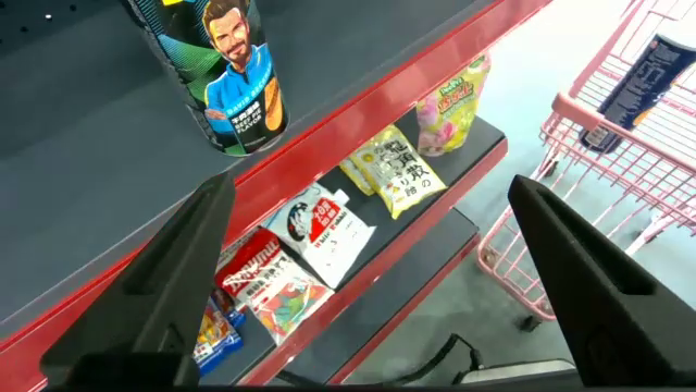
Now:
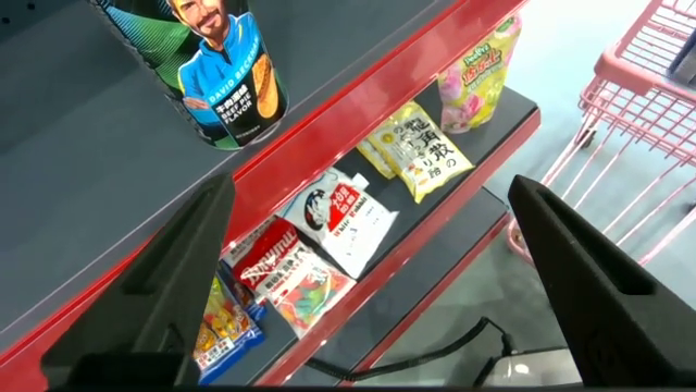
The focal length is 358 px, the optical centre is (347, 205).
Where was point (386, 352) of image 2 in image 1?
[360, 365]
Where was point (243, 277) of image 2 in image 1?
[225, 283]
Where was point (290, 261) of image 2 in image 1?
[272, 270]
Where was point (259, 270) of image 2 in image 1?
[241, 278]
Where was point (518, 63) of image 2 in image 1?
[487, 97]
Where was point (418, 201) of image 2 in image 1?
[394, 218]
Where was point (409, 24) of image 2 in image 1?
[395, 59]
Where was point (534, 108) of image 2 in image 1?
[502, 137]
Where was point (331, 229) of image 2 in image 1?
[312, 240]
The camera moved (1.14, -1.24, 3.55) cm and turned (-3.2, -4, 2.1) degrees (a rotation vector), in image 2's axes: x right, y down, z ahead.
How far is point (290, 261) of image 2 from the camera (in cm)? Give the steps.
Same point in image 1: (272, 270)
Lens distortion: small
Without the rotation = (272, 270) rotated by (3.2, 4, -2.1) degrees = (300, 251)
Parallax in x = 300 - 290 = 10 px
Pixels from centre = 300 - 347 = -47 px
Depth = (focal length * move right - pixels from centre * move ahead) / parallax = (358 * 1.14 - (-47) * 3.55) / 10 = (408.12 - (-166.85)) / 10 = 574.97 / 10 = 57.5 cm
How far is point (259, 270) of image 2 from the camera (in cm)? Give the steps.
Same point in image 1: (241, 278)
Lens distortion: small
Without the rotation = (241, 278) rotated by (3.2, 4, -2.1) degrees = (271, 260)
Parallax in x = 271 - 259 = 12 px
Pixels from centre = 271 - 347 = -76 px
Depth = (focal length * move right - pixels from centre * move ahead) / parallax = (358 * 1.14 - (-76) * 3.55) / 12 = (408.12 - (-269.8)) / 12 = 677.92 / 12 = 56.5 cm
